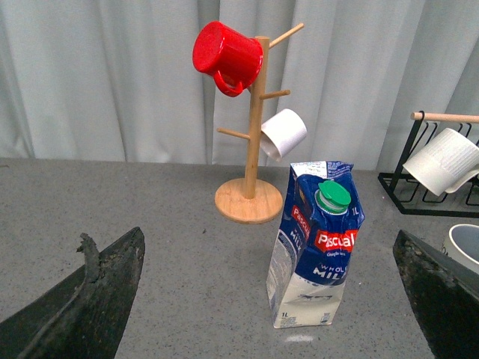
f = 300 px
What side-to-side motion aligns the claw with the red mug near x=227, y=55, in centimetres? Roughly 2.4 centimetres left.
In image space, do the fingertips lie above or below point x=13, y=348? In the photo, the fingertips are above point x=13, y=348.
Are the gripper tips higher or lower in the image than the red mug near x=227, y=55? In the image, the gripper tips appear lower than the red mug near x=227, y=55.
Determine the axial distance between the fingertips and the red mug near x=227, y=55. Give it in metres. Looks like 0.322 metres.
